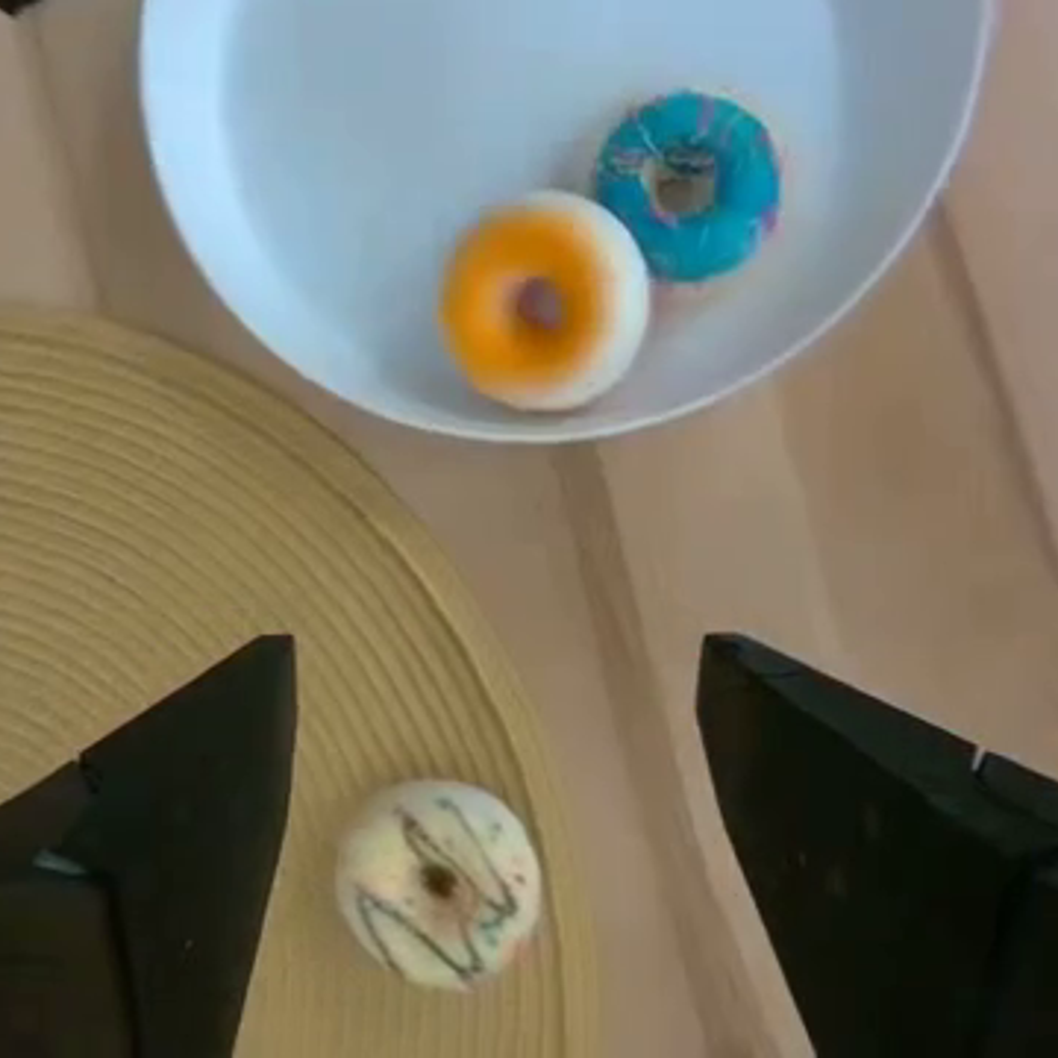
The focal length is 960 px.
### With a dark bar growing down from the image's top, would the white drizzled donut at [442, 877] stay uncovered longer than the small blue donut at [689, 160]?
yes

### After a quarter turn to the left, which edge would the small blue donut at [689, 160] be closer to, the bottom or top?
top

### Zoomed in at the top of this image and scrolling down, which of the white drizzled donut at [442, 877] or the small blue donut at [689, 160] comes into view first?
the small blue donut

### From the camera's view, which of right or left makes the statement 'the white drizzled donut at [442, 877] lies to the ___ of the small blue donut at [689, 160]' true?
left

